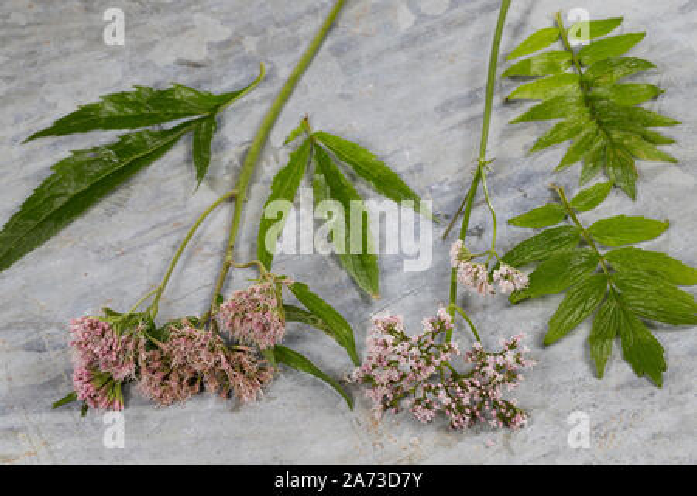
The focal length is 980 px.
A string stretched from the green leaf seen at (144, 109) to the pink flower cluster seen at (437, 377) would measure 219 mm.
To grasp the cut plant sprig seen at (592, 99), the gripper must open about 81 mm.
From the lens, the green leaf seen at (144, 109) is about 548 mm away.
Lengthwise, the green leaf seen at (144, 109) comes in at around 136 mm.
